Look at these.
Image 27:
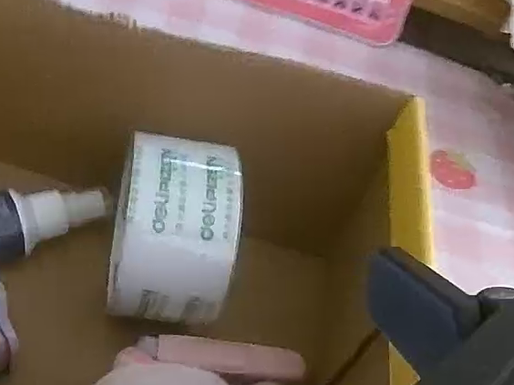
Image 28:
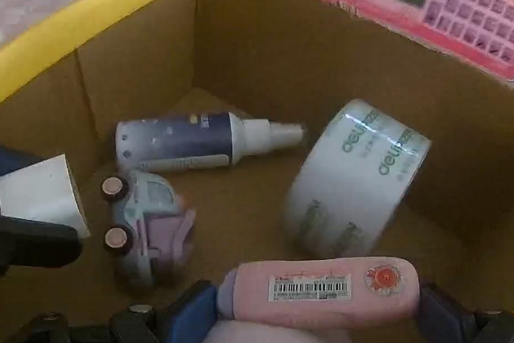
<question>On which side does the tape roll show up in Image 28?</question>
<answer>right</answer>
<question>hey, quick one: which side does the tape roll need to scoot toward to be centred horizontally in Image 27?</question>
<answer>right</answer>
